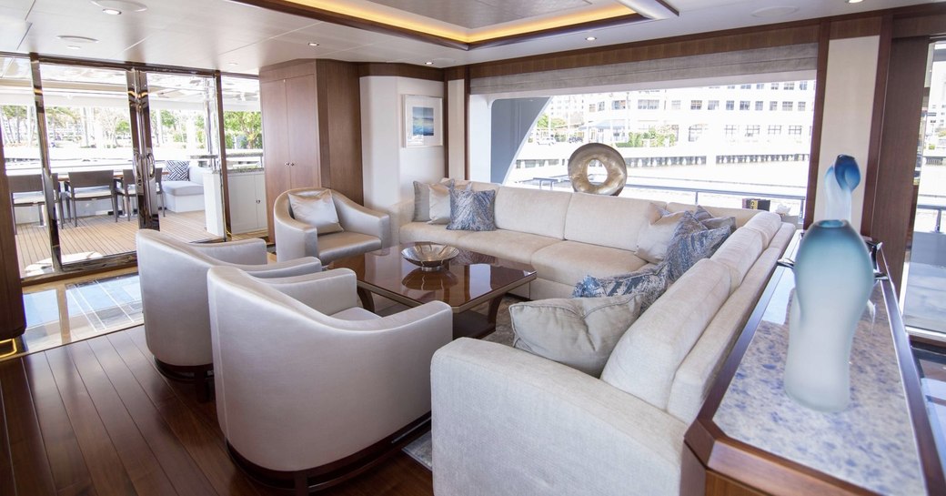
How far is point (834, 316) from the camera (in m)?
1.057
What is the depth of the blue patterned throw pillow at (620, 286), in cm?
189.1
